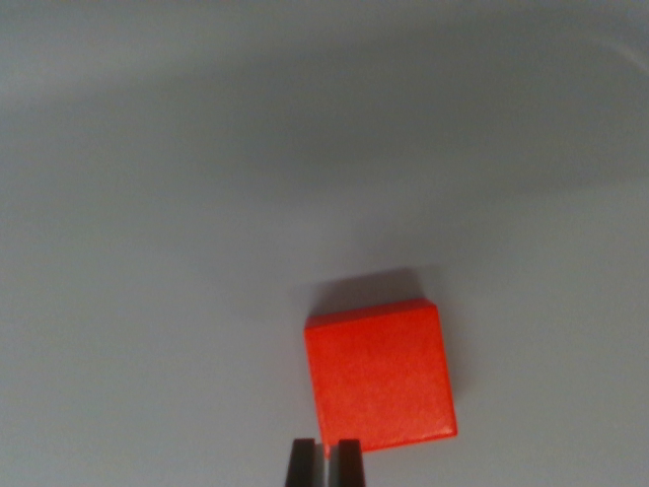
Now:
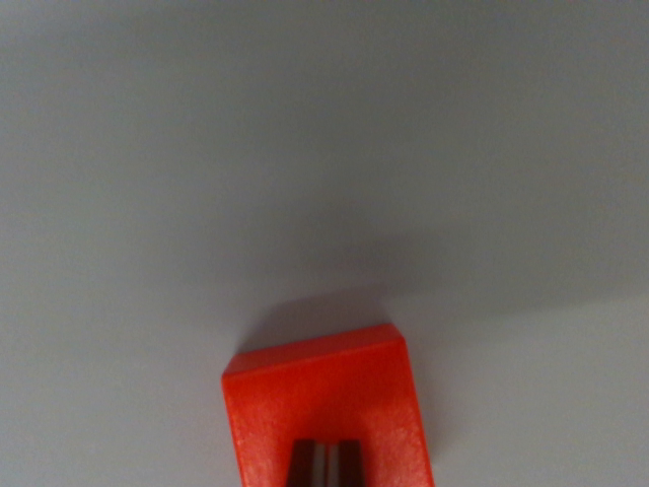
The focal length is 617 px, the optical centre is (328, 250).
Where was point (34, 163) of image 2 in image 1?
[171, 173]
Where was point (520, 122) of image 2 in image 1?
[527, 150]
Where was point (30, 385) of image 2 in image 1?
[162, 332]
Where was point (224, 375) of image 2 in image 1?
[305, 328]
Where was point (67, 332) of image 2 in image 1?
[189, 295]
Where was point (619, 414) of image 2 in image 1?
[596, 372]
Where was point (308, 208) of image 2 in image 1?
[367, 210]
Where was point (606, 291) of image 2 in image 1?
[589, 279]
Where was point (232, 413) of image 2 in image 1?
[311, 355]
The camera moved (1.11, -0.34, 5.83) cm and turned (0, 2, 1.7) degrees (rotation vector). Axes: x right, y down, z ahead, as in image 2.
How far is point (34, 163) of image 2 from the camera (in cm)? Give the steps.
In image 1: (171, 173)
Lens distortion: small
Corrected for the turn = (171, 173) rotated by (0, -2, -1.7) degrees = (146, 177)
Disparity in x = 146 − 34 = 112 px
Pixels from centre = 146 − 328 = -182 px
Depth = (focal length × move right − pixels from centre × move ahead) ÷ disparity = (617 × 1.11 − (-182) × 5.83) ÷ 112 = (684.87 − (-1061.06)) ÷ 112 = 1745.93 ÷ 112 = 15.6 cm
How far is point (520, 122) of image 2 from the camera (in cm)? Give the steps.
In image 1: (527, 150)
Lens distortion: small
Corrected for the turn = (527, 150) rotated by (0, -2, -1.7) degrees = (500, 146)
Disparity in y = 146 − 122 = 24 px
Pixels from centre = 146 − 250 = -104 px
Depth = (focal length × move down − pixels from centre × move ahead) ÷ disparity = (617 × (-0.34) − (-104) × 5.83) ÷ 24 = (-209.78 − (-606.32)) ÷ 24 = 396.54 ÷ 24 = 16.5 cm
